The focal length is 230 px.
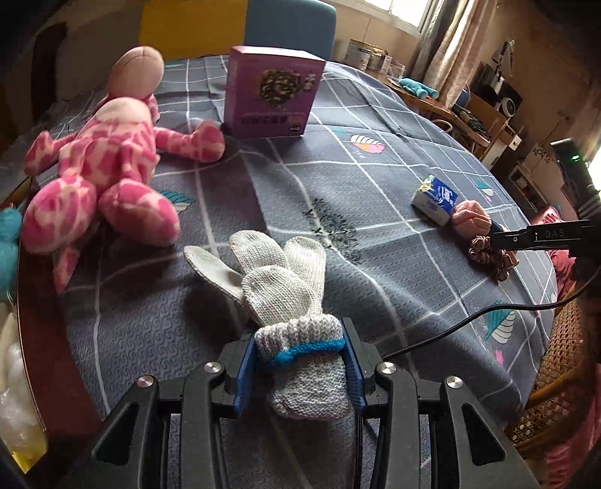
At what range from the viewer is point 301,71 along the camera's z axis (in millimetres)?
193

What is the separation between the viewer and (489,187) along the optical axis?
1.287 feet

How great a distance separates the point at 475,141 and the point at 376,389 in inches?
77.01

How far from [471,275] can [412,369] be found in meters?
0.147

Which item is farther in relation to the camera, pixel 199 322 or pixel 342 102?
pixel 342 102

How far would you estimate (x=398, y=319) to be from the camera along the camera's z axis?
141 millimetres

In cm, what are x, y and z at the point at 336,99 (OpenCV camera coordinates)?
(8.1, -35.0, 40.2)

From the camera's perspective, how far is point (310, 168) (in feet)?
0.797

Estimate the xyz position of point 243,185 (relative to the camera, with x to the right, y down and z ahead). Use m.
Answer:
(-0.049, -0.069, 0.194)

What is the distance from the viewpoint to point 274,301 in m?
0.104

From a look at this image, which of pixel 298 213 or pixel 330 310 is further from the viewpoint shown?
pixel 298 213

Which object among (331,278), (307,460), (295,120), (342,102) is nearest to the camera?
(307,460)

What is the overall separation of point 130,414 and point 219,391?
0.034m

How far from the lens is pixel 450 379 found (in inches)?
2.52

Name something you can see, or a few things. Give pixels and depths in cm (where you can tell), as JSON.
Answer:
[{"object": "purple box", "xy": [274, 98], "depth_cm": 21.4}, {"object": "pink plush doll", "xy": [101, 169]}, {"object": "grey checked tablecloth", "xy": [376, 196], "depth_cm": 24.4}]

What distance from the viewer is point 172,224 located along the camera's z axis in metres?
0.131

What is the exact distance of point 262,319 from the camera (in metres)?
0.100

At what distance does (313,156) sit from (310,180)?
5.1cm
